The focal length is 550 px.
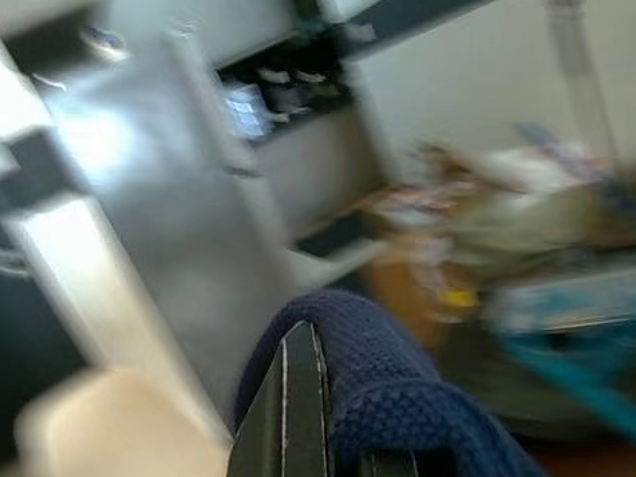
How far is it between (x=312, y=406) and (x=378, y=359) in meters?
0.01

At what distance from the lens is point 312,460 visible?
0.07 meters

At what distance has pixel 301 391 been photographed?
0.265 ft

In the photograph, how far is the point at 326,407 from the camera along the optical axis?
7.9 cm

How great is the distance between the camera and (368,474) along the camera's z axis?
0.07m

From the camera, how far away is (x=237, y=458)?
0.07 m

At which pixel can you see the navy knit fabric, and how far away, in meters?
[421,438], 0.071 meters

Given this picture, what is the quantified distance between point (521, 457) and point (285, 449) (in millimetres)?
40

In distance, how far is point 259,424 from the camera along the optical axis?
3.01 inches

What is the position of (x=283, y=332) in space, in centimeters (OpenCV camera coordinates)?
(-0.7, 1.8, 10.3)

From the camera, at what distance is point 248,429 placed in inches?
3.06

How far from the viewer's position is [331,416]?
7.7cm

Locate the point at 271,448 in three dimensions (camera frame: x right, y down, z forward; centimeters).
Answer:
(-0.6, 2.8, 7.1)
